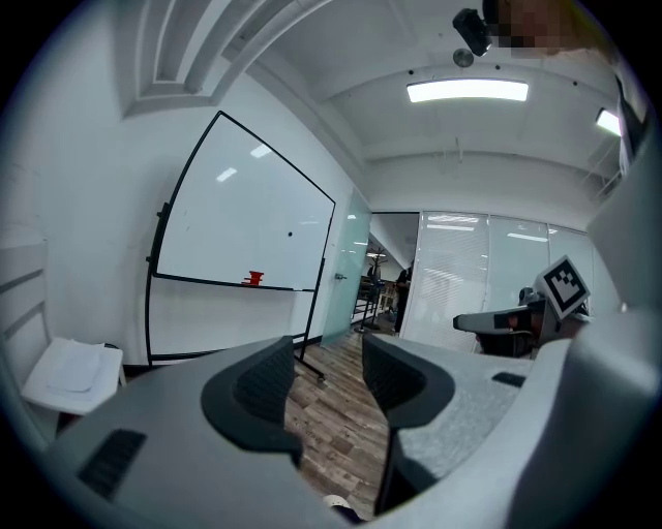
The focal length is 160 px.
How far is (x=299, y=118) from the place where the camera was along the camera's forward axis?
53.52 inches

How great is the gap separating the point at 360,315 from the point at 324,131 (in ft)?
11.443

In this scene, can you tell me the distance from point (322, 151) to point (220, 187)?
1493mm

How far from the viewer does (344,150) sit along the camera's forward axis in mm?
2188

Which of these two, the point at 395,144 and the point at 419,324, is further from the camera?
the point at 395,144

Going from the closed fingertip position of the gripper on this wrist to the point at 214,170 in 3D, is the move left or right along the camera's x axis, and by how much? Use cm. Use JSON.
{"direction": "left", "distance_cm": 60.0}

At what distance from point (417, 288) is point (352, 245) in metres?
1.243

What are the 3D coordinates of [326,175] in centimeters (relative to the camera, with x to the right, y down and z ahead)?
(-5.8, -108.4, 181.9)

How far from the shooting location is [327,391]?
112.9 centimetres

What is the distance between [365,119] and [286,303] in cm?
291.3

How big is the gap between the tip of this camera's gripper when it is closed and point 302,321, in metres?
1.847

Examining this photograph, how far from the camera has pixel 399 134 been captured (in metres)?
2.120

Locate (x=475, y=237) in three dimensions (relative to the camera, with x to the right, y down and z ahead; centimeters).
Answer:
(220.7, -36.6, 187.1)

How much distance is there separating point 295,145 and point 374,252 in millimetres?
2498

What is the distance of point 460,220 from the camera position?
203.3cm

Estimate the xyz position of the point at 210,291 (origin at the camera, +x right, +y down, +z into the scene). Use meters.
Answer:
(-0.857, 0.221, 0.940)

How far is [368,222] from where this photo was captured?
2.844 meters

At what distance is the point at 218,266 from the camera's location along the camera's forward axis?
0.729 m

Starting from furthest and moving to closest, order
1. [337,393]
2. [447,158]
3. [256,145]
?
[447,158], [337,393], [256,145]

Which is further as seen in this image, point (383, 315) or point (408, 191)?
point (383, 315)

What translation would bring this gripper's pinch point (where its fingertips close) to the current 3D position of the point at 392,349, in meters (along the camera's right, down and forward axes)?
(0.026, -0.005, -0.035)

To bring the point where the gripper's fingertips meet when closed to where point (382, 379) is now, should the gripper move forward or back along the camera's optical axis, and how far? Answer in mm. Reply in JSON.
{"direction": "back", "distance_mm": 34}

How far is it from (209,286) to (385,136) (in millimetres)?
3285

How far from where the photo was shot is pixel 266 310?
135.6cm

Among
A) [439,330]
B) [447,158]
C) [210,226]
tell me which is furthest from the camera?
[447,158]

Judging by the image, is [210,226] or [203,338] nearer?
[210,226]

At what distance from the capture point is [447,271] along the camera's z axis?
2.049m
